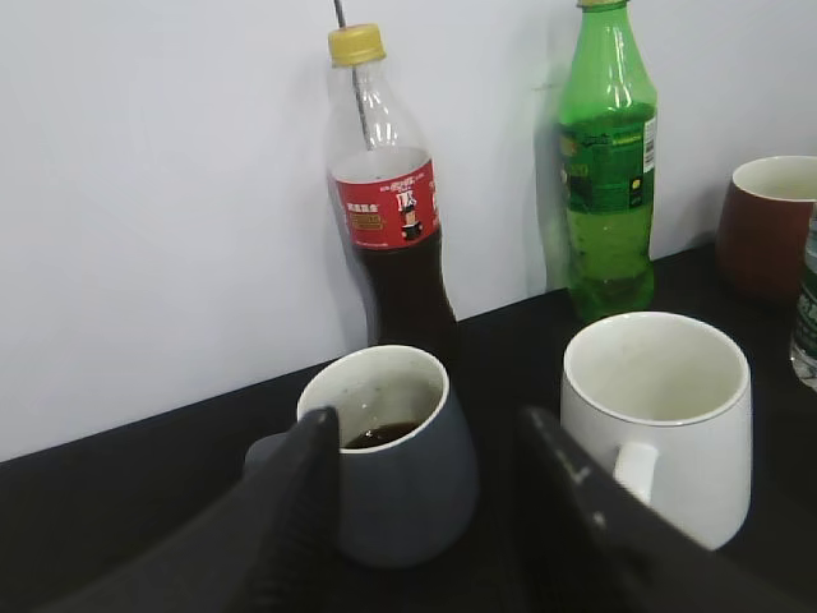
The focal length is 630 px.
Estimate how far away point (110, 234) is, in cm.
39.8
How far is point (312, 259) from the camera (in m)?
0.442
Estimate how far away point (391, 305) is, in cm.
41.3
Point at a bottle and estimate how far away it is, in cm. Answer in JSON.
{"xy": [608, 105], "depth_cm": 38.2}
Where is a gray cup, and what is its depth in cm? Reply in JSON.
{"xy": [410, 491], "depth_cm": 28.8}
